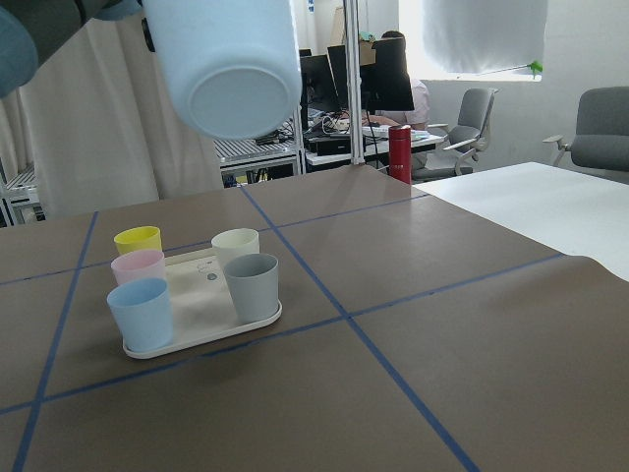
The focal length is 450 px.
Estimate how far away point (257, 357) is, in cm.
57.9
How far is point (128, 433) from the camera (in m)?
0.476
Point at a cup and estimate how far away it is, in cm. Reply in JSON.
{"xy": [134, 300], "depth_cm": 61.6}
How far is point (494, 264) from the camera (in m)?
0.750
